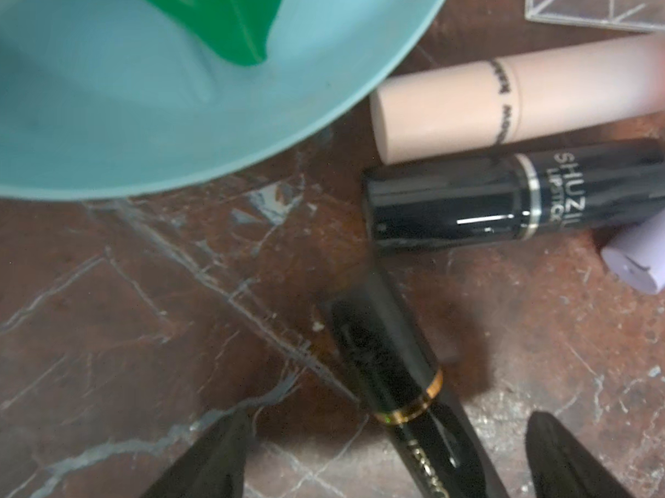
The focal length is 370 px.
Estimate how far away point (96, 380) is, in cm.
9.2
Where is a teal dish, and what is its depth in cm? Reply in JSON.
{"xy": [37, 87], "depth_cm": 7.9}
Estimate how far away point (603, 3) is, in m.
0.10
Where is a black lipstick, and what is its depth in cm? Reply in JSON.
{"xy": [413, 402], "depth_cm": 8.6}
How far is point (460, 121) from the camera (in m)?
0.08
